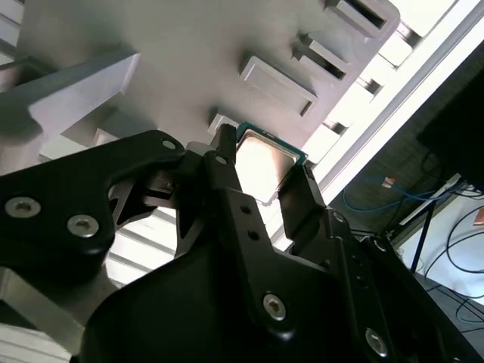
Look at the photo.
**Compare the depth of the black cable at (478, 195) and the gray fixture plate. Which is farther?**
The black cable is deeper.

